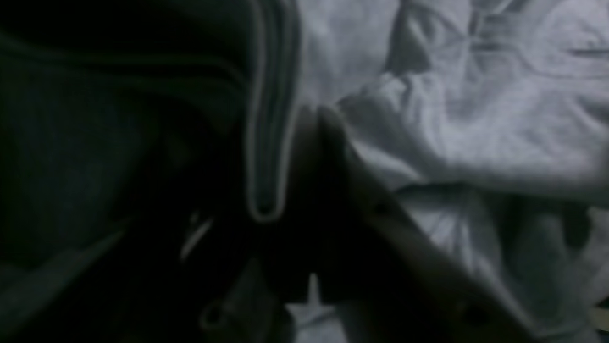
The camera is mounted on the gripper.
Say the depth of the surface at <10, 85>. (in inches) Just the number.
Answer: 4.7
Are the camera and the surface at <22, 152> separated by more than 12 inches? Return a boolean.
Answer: false
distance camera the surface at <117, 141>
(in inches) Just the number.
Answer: 5.2
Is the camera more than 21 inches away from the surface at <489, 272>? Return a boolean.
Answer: false
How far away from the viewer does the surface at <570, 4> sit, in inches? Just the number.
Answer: 11.0
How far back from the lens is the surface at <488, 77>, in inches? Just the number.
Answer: 9.1
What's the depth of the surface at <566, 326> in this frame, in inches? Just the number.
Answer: 8.6
